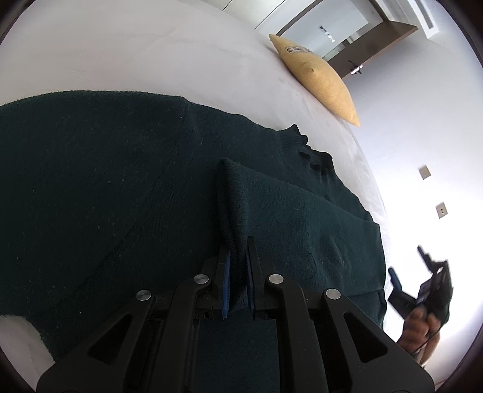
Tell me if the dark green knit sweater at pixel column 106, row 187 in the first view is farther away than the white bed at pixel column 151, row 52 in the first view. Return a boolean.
false
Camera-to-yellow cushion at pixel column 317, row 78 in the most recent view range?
48.3 centimeters
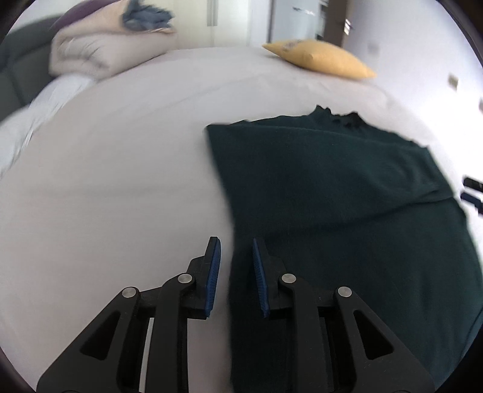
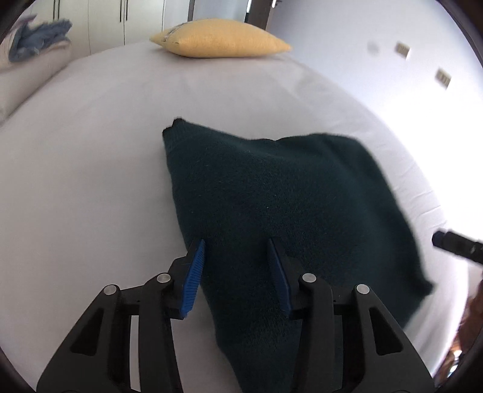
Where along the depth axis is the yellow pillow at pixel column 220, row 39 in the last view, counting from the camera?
39.2 centimeters
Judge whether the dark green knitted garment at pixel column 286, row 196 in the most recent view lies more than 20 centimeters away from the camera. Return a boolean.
false
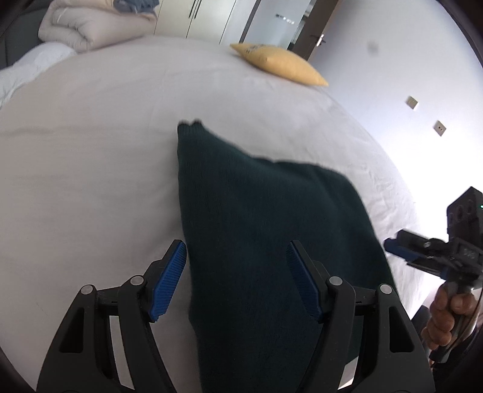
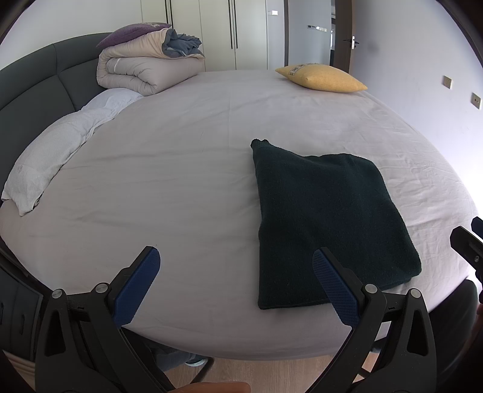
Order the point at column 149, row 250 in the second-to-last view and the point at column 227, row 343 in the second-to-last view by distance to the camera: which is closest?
the point at column 227, row 343 in the second-to-last view
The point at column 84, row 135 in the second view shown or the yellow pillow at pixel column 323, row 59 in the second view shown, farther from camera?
the yellow pillow at pixel column 323, row 59 in the second view shown
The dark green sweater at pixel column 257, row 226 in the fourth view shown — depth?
19.6 centimeters
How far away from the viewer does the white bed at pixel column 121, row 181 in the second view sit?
23.0 centimeters
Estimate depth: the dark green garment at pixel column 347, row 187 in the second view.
20.3 centimeters
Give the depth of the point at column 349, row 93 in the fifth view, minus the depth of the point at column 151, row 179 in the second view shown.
56.1 centimeters
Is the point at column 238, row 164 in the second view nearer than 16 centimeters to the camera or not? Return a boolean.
false
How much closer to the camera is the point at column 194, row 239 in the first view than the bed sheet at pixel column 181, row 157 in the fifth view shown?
28.7 centimeters
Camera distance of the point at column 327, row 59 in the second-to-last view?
182.8 centimeters
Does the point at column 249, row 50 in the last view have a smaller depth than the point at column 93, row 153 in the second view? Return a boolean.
false
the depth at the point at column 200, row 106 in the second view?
36.7 centimeters
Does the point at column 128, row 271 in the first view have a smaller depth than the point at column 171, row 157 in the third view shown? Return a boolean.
true
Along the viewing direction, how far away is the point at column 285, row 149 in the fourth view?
37.5 centimeters
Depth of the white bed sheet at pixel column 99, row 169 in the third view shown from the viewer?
21.7 centimeters
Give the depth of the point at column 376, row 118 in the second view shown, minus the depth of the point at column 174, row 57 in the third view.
-8.7 centimeters
